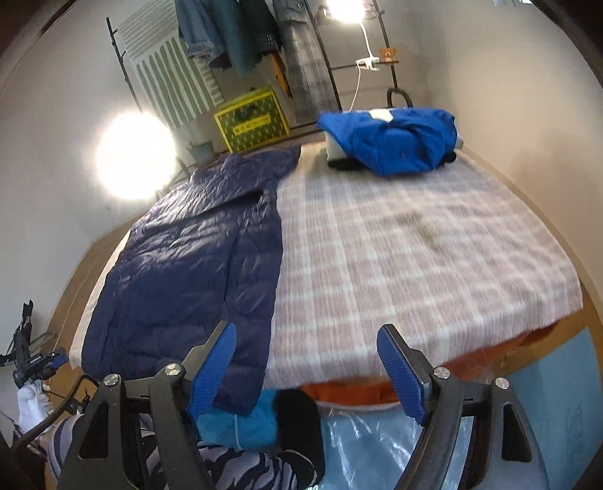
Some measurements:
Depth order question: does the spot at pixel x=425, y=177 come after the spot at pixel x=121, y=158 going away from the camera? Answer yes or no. No.
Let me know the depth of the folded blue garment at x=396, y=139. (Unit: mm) ~390 millimeters.
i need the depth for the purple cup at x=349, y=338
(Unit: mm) I don't see the purple cup anywhere in the frame.
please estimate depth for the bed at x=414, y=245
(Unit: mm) ~281 millimeters.
